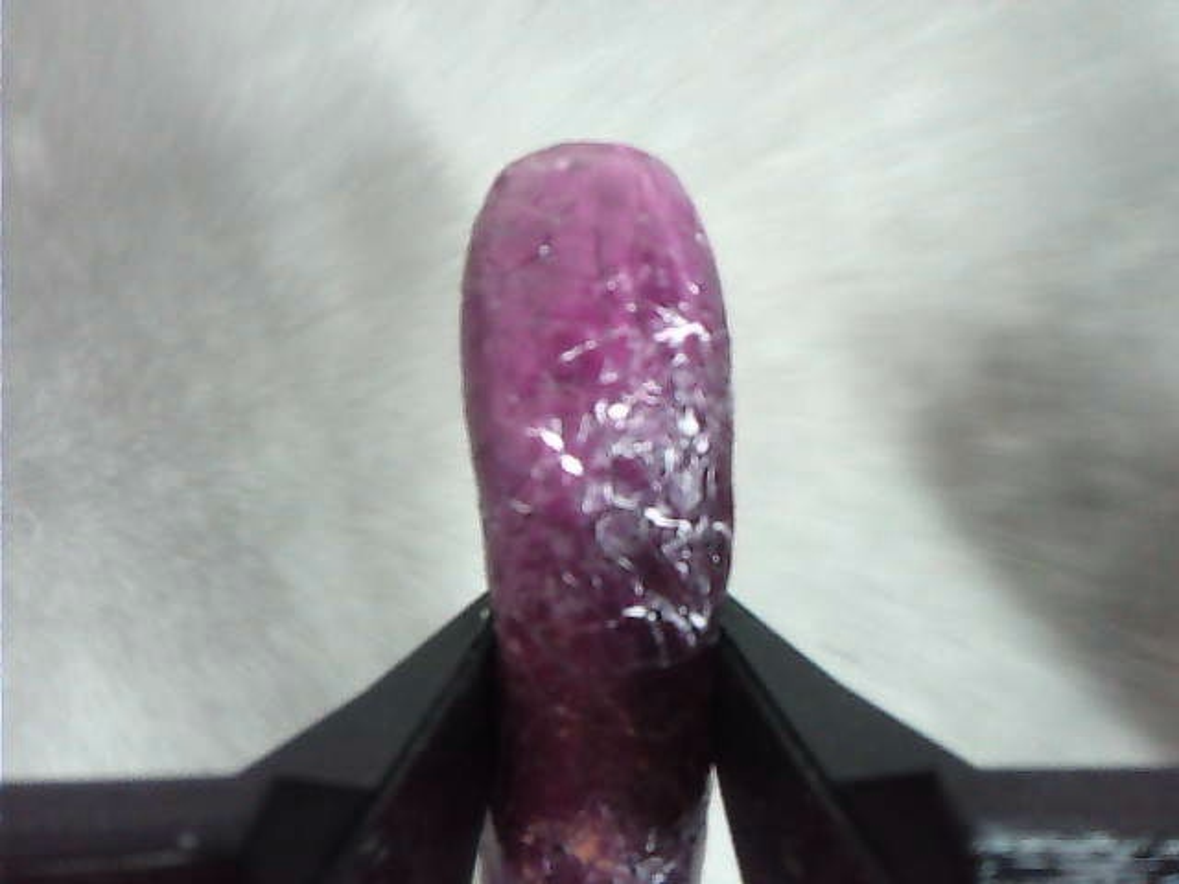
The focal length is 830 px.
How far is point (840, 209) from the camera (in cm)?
30.8
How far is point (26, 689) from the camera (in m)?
0.230
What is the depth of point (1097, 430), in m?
0.317
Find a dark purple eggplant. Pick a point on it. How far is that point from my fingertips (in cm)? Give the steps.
Where the fingertips would meet: at (603, 612), depth ≈ 13.3 cm
Dark purple eggplant: at (592, 444), depth ≈ 9.2 cm
Ahead = object depth - fingertip depth = 9.2 - 13.3 = -4.1 cm
Right of the fingertips ≈ -0.1 cm
Down from the fingertips ≈ -2.7 cm
Distance = √(ahead² + right² + down²) = √((-4.1)² + (-0.1)² + (-2.7)²) = 4.9 cm
